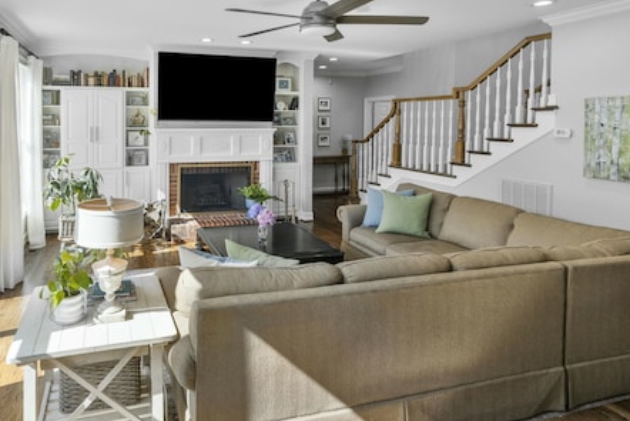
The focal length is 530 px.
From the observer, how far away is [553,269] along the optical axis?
9.44 feet

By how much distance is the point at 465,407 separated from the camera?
2.71 meters

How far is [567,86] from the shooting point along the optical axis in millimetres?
5460

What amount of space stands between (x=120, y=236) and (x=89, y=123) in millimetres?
5877

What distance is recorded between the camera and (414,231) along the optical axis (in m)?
5.17

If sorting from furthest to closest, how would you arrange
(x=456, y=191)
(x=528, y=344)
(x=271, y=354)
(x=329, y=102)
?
(x=329, y=102), (x=456, y=191), (x=528, y=344), (x=271, y=354)

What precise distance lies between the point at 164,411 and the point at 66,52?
636 cm

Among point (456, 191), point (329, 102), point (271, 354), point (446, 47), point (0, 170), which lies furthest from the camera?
point (329, 102)

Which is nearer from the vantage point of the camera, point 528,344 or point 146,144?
point 528,344

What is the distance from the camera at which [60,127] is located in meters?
7.38

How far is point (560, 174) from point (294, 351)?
419 cm

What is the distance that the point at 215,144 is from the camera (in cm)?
777

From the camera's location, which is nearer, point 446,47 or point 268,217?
point 268,217

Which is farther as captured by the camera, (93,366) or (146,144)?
(146,144)

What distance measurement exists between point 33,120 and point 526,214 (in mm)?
5378

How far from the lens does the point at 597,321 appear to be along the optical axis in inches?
118

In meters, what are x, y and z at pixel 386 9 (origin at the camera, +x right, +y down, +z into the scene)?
(0.67, -1.90, 5.08)

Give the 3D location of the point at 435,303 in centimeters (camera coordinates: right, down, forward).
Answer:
(57, 44, 259)

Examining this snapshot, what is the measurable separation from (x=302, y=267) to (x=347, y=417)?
71 centimetres

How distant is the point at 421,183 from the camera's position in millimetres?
7340

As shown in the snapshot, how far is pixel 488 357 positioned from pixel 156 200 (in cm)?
579

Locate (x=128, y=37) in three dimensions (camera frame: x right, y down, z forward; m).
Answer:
(-2.38, -2.20, 6.59)

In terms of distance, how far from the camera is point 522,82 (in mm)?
6442
